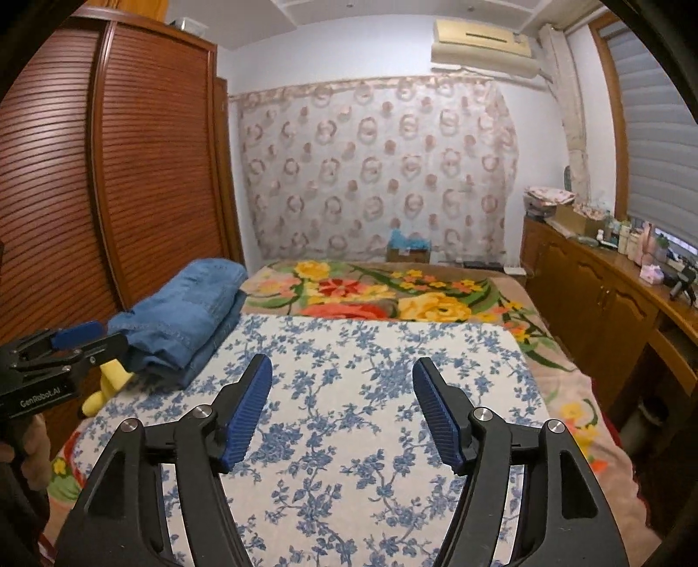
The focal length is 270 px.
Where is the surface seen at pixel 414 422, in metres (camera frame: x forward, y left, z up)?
(0.296, -0.090, -0.166)

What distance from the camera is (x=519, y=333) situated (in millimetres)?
813

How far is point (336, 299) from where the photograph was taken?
1175 mm

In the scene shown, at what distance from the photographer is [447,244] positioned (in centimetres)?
197.5

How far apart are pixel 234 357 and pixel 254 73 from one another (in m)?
2.381

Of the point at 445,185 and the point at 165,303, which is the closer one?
the point at 165,303

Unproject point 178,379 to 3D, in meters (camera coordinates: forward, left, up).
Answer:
(0.346, 0.255, -0.141)

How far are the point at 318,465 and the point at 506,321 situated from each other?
929mm

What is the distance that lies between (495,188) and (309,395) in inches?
79.14

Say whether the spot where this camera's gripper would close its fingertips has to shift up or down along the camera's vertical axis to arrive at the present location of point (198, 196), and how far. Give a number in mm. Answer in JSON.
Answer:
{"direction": "up", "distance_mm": 470}

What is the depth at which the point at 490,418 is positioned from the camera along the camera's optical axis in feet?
0.229

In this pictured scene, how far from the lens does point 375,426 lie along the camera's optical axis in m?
0.296

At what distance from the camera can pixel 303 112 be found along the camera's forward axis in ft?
5.780

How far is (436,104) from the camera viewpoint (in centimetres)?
155.0

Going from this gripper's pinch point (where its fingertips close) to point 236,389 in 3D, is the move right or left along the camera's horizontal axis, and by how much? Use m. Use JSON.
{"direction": "left", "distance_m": 0.040}

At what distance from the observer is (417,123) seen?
5.433 ft

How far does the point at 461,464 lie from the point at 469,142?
83.62 inches

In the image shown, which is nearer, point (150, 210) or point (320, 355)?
point (320, 355)

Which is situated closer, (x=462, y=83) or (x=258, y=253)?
(x=462, y=83)

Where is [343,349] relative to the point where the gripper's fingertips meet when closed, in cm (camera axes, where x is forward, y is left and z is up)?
(30.6, -0.2, -6.2)

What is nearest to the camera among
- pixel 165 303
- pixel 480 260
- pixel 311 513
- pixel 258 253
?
pixel 311 513

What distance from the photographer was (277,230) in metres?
2.223

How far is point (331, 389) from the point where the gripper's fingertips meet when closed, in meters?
0.252

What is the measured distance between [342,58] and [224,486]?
7.901 feet

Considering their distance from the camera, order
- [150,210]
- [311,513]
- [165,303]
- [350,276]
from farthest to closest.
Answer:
[350,276], [150,210], [165,303], [311,513]

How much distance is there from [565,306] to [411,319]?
1.125 metres

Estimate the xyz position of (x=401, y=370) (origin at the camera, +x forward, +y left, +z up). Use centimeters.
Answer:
(37.8, -8.7, -12.1)
